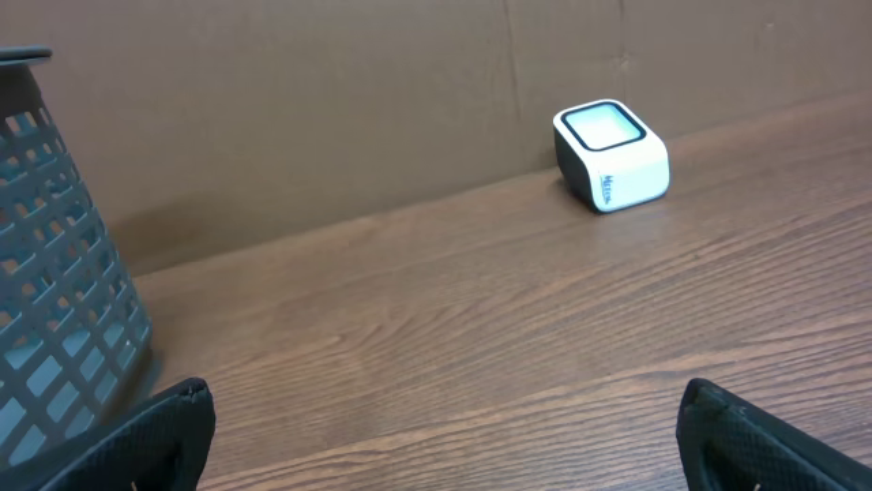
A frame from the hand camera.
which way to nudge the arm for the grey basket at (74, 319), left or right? The answer is left.
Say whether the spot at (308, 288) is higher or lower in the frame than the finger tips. In the frame, the spot at (308, 288) appears higher than the finger tips.
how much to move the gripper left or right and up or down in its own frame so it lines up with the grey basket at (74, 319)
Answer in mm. Shift 259 mm to the left and 111 mm down.
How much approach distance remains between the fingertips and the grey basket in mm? Around 186 mm to go.
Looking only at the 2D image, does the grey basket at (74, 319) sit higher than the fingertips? Yes.
